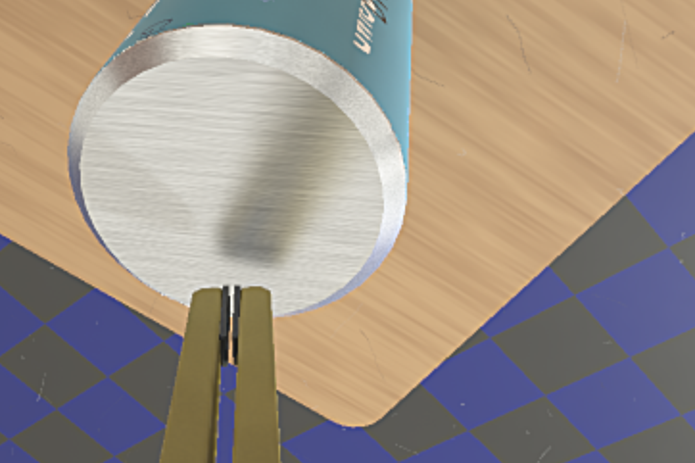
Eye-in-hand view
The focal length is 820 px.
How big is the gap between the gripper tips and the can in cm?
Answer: ~3.9 centimeters
